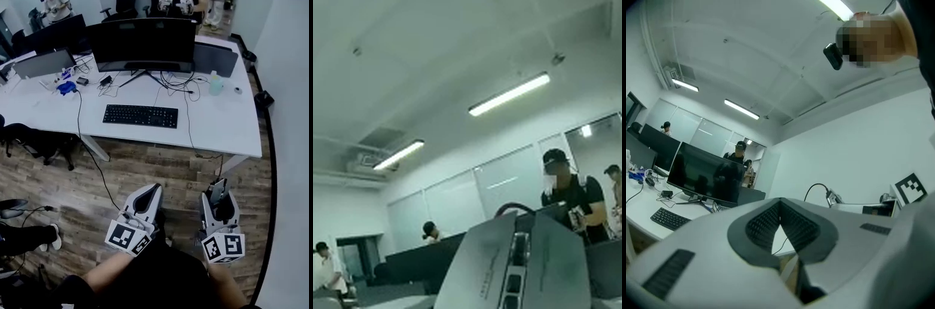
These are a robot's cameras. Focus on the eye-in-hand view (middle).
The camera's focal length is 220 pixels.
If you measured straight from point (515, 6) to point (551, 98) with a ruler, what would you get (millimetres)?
1451mm.
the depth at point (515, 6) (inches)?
97.4in.
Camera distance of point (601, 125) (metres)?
2.977m.
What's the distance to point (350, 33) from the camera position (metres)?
2.371m.
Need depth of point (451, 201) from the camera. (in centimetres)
404.2cm.
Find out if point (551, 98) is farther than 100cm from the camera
Yes.
